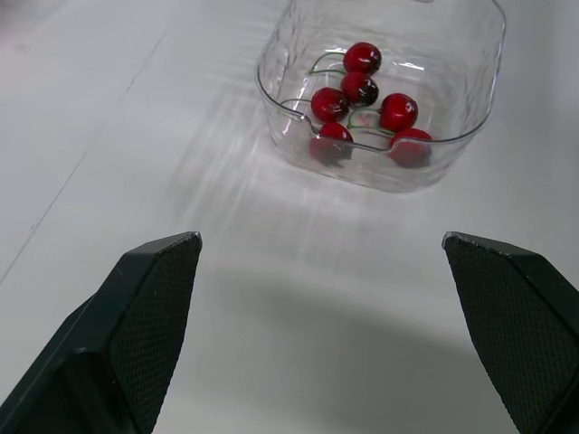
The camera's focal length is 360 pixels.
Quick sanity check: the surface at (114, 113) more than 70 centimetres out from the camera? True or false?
False.
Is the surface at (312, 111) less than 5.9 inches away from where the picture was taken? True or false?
False.
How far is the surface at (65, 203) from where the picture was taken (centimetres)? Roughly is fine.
I'd estimate 27 centimetres.
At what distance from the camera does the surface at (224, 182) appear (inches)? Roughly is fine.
The depth is 11 inches.
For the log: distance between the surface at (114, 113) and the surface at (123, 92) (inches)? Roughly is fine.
About 1 inch, straight-line.
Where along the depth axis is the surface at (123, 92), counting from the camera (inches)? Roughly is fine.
Somewhere near 12 inches.
